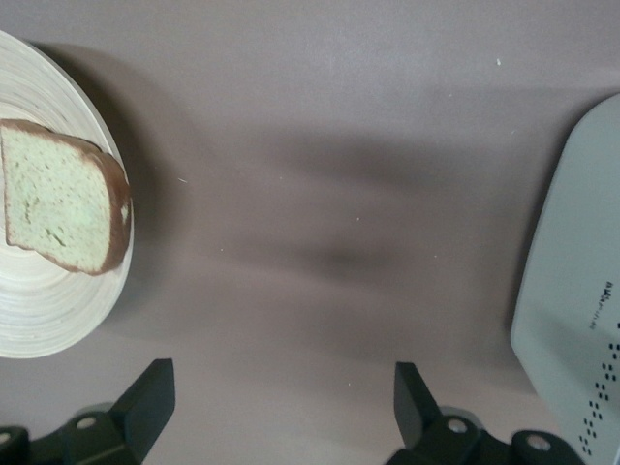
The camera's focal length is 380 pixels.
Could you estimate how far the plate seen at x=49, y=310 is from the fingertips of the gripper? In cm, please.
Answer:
~36.8 centimeters
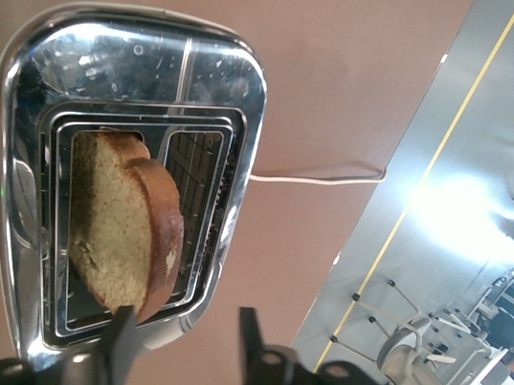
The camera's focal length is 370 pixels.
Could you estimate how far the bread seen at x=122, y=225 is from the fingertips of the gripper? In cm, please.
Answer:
~6.2 centimeters
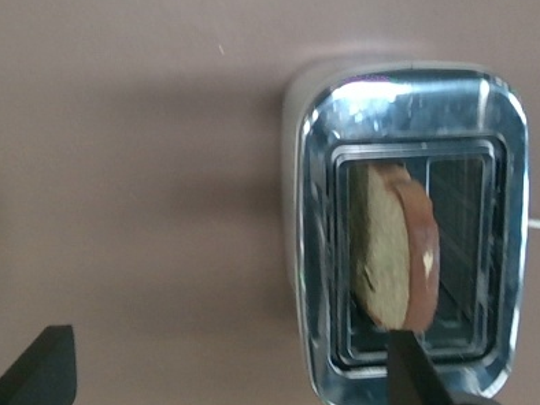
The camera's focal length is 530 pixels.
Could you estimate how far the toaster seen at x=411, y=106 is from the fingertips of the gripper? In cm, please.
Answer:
~21.6 centimeters
